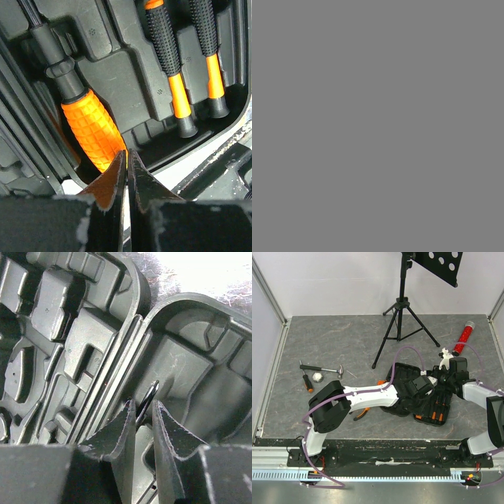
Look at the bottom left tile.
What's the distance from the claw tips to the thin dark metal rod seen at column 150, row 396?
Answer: Measured from the fingertips, the thin dark metal rod seen at column 150, row 396 is 8 millimeters away.
